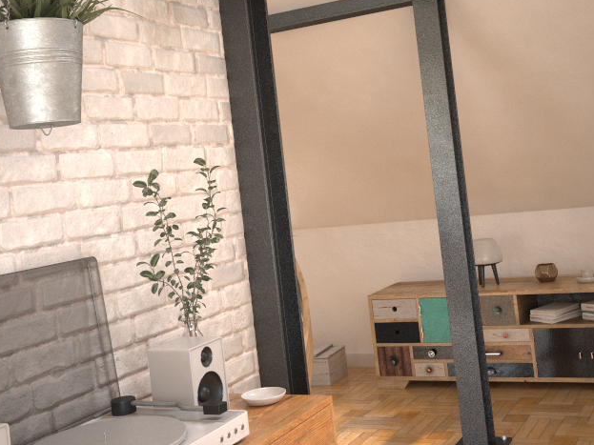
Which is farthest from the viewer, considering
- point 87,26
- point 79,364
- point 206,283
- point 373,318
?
point 373,318

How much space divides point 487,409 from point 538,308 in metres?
1.19

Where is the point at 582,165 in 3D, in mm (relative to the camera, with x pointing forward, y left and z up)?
(5290, -1808, 361)

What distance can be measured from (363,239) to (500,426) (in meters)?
2.06

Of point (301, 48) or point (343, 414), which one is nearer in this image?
point (301, 48)

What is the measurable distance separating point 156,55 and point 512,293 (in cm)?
360

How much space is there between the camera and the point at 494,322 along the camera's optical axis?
5.43m

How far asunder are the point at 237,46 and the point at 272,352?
37.8 inches

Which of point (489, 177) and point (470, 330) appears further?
point (489, 177)

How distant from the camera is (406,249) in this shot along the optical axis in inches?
248

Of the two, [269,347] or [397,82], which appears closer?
[269,347]

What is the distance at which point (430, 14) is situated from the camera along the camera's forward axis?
4.26 m

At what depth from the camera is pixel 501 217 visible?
593cm

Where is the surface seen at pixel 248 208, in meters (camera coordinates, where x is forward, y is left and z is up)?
(2.66, 0.15, 0.05)

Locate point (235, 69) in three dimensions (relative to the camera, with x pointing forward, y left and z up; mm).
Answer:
(2629, 192, 482)

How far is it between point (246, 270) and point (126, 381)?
0.63 m

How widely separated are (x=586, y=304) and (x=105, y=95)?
3.94 meters

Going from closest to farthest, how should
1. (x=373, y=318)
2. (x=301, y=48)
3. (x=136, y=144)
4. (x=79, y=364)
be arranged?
(x=79, y=364), (x=136, y=144), (x=301, y=48), (x=373, y=318)

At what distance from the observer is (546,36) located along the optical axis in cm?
445

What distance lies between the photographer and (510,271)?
5.94 meters

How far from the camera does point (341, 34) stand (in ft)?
15.7

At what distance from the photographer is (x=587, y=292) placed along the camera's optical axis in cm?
513

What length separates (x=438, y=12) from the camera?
13.9 feet
